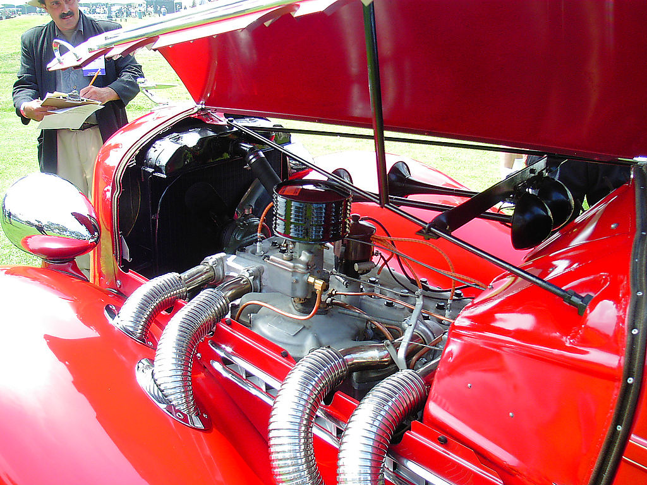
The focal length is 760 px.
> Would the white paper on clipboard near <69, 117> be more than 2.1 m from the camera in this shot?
yes
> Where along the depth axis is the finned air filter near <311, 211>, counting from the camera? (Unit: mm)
1867 mm
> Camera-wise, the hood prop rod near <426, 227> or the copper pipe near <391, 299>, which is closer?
the hood prop rod
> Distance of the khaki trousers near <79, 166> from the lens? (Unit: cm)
341.4 cm
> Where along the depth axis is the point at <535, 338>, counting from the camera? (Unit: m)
1.453 m
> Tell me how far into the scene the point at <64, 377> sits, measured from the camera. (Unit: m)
1.761 m
